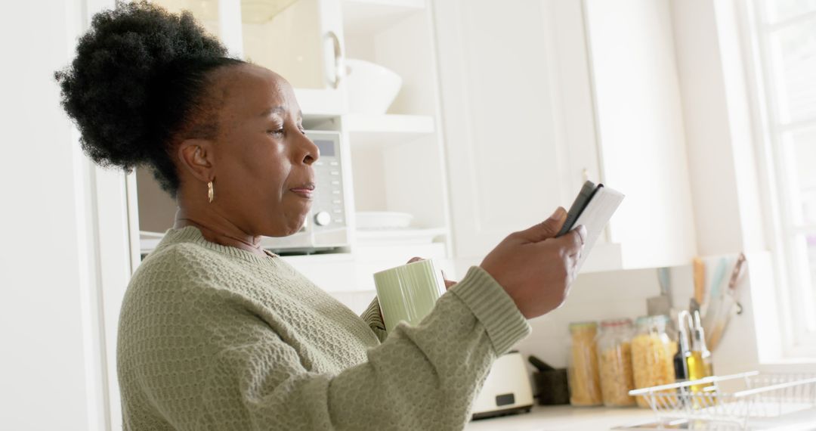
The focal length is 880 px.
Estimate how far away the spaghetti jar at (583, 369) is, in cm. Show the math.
Edge pixels: (581, 321), (586, 406)
Actual span ≈ 26.0 cm
Span in pixels = sqrt((586 - 581)^2 + (406 - 321)^2) = 85 px
Depth = focal length * actual span / span in pixels = 880 * 26.0 / 85 = 269.2 cm
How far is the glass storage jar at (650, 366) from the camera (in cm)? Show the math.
Edge pixels: (641, 317), (648, 407)
Actual span ≈ 25.9 cm
Span in pixels = sqrt((648 - 641)^2 + (407 - 317)^2) = 90 px
Depth = focal length * actual span / span in pixels = 880 * 25.9 / 90 = 253.2 cm
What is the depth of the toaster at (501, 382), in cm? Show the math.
Edge pixels: (506, 353), (506, 415)
Actual span ≈ 18.1 cm
Span in pixels = 415 - 353 = 62 px
Depth = focal length * actual span / span in pixels = 880 * 18.1 / 62 = 256.9 cm
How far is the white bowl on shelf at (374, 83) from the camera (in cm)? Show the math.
Edge pixels: (345, 83), (402, 83)
Actual span ≈ 15.7 cm
Span in pixels = 402 - 345 = 57 px
Depth = focal length * actual span / span in pixels = 880 * 15.7 / 57 = 242.4 cm
